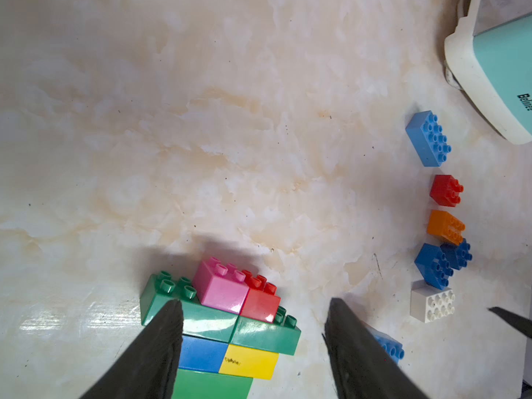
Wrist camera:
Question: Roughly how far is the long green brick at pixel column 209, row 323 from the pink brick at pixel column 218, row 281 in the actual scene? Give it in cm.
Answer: roughly 2.6 centimetres

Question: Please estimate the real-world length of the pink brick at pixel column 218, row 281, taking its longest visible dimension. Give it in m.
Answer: roughly 0.041 metres

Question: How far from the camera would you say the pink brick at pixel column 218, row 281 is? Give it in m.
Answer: roughly 0.169 metres

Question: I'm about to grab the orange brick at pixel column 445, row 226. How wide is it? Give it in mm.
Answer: roughly 35 millimetres

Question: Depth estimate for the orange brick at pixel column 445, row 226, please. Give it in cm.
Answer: roughly 32.7 centimetres

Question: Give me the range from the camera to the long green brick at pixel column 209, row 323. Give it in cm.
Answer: roughly 16.7 centimetres

